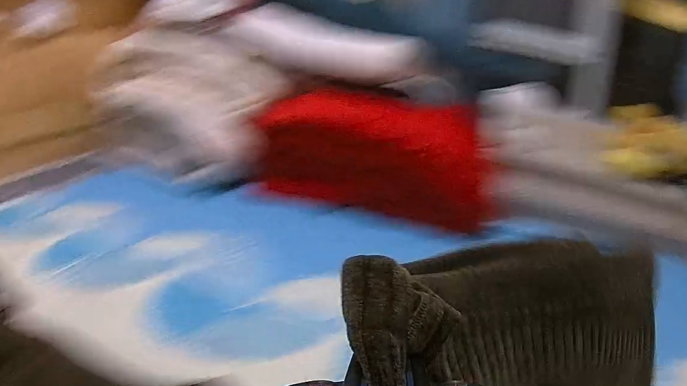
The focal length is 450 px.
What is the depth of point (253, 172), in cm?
114.3
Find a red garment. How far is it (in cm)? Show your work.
Pixel: (378, 153)
Opposite edges: (267, 142), (488, 172)
Size in pixels = √((488 - 267)² + (172 - 142)²) = 223 px
Actual size ≈ 52.6 cm
Depth = focal length × actual size / size in pixels = 450 × 52.6 / 223 = 106.1 cm
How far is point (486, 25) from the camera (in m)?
2.05
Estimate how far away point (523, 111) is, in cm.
142.1
